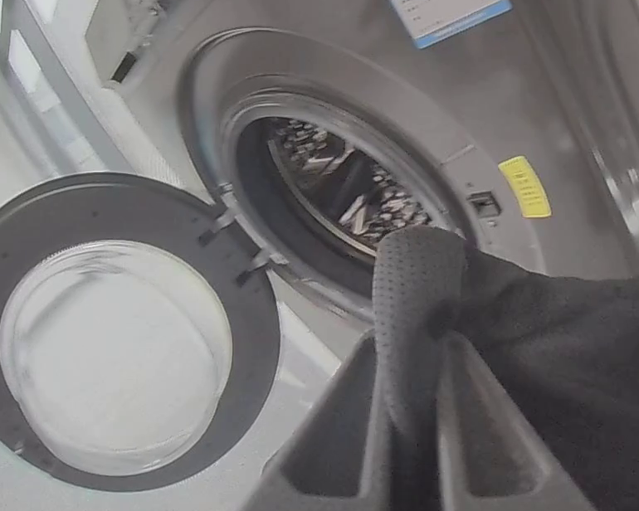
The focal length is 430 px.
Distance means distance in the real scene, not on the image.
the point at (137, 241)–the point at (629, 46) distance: 63 cm
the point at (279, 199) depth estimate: 60 cm
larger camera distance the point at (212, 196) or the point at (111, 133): the point at (111, 133)
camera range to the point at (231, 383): 65 cm
